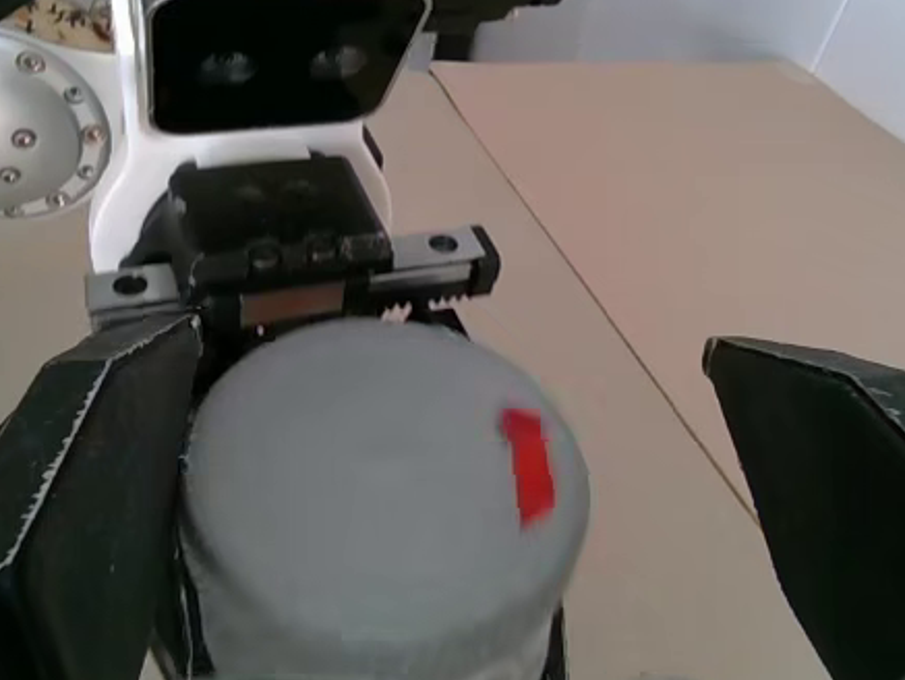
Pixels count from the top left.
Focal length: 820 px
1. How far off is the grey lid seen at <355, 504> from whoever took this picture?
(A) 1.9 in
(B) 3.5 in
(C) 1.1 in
B
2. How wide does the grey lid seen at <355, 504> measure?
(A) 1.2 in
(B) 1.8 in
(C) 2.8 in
B
